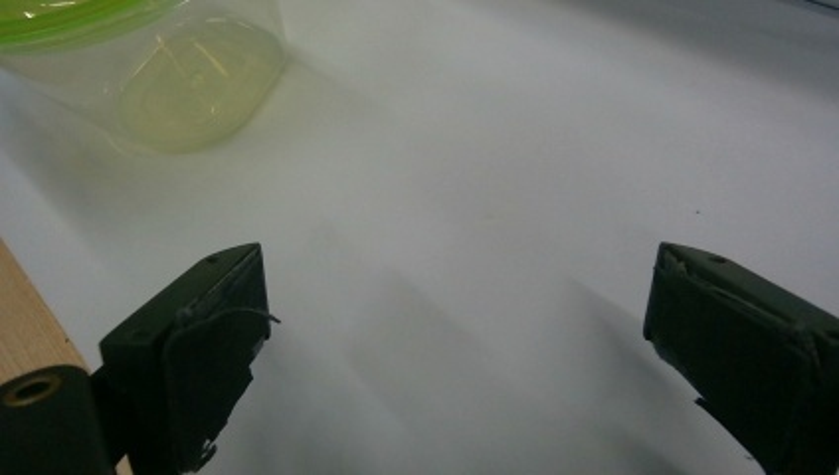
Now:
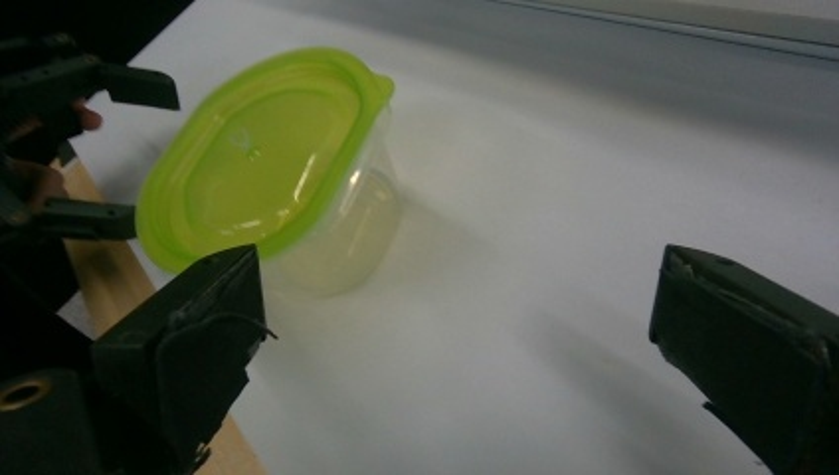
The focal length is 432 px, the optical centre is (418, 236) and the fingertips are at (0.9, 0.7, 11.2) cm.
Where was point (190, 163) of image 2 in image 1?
out of view
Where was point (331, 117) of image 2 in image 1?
out of view
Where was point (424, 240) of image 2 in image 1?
[307, 100]
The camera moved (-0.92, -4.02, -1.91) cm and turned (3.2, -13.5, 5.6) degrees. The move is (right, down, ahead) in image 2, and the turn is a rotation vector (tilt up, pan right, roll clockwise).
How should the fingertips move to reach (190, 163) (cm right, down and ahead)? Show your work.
Same point in image 1: out of view, so can't triangulate
Depth ≈ 17.8 cm
Right of the camera = (x - centre x) · depth / focal length = (190 - 418) · 17.8 / 432 = -9.4 cm
Down from the camera = (y - centre y) · depth / focal length = (163 - 236) · 17.8 / 432 = -3.0 cm
From the fingertips = (right, down, depth) - fingertips = (-9.4, -3.0, 17.8) - (0.9, 0.7, 11.2) = (-10.3, -3.7, 6.6) cm
Between the fingers? no
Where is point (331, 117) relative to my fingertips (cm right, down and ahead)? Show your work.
Same point in image 1: out of view, so can't triangulate
Depth ≈ 16.9 cm
Right of the camera = (x - centre x) · depth / focal length = (331 - 418) · 16.9 / 432 = -3.4 cm
Down from the camera = (y - centre y) · depth / focal length = (117 - 236) · 16.9 / 432 = -4.7 cm
From the fingertips = (right, down, depth) - fingertips = (-3.4, -4.7, 16.9) - (0.9, 0.7, 11.2) = (-4.3, -5.4, 5.7) cm
Between the fingers? no
